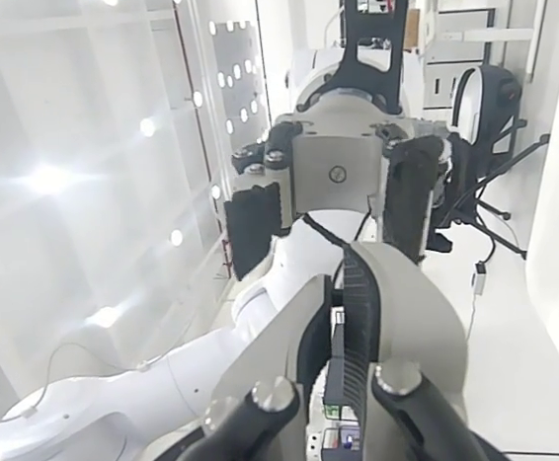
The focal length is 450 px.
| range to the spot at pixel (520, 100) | 2.5 meters |
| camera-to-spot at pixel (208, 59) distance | 7.2 meters |
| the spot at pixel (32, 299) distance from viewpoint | 4.9 meters |
